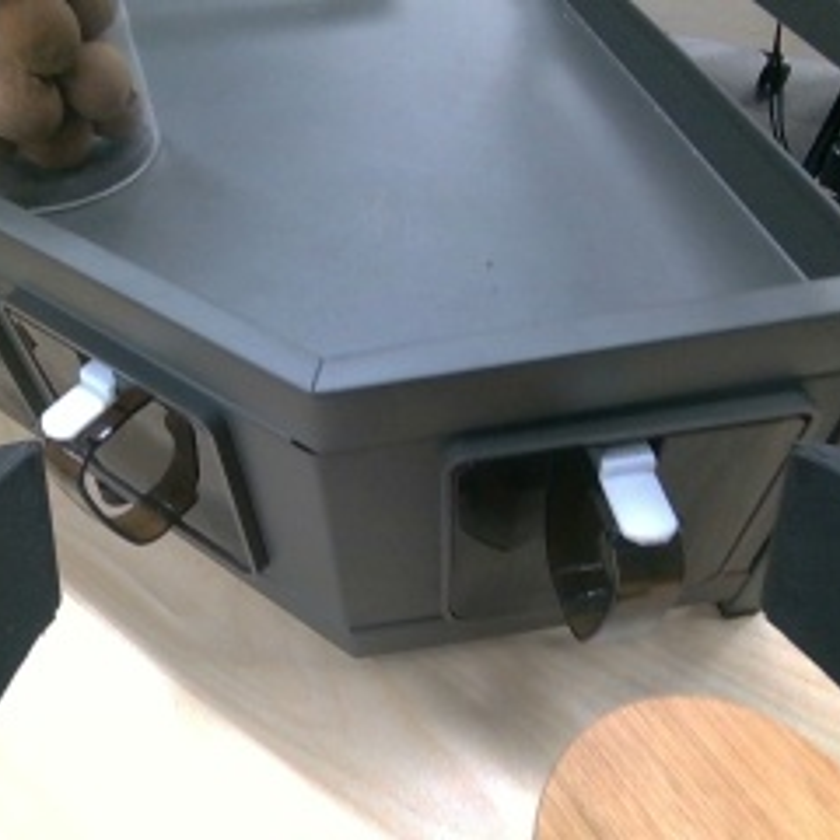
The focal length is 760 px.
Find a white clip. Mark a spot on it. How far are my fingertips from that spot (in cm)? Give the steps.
Where the fingertips would meet: pixel (399, 464), depth ≈ 11.2 cm
White clip: pixel (631, 491), depth ≈ 15.2 cm
Ahead = object depth − fingertip depth = 15.2 − 11.2 = 4.0 cm
Right of the fingertips ≈ 5.0 cm
Down from the fingertips ≈ 0.8 cm
Straight-line distance = √(ahead² + right² + down²) = √(4.0² + 5.0² + 0.8²) = 6.5 cm
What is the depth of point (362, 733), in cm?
21.8
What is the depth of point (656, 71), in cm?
24.5
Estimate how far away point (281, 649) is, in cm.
23.7
